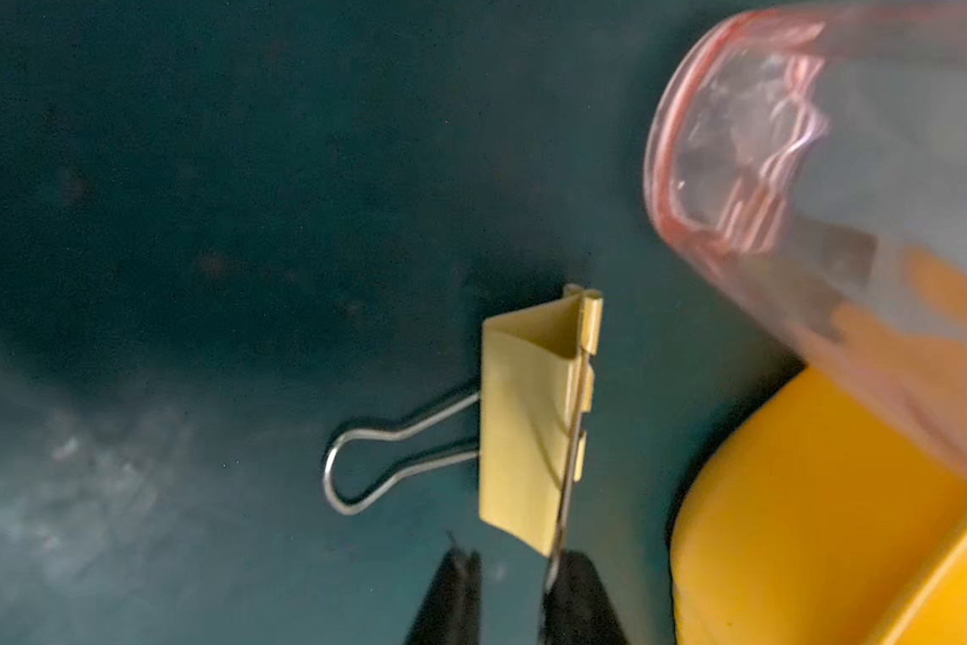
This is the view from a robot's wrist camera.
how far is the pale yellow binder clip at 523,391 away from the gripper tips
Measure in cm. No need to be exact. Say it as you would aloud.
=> Three centimetres
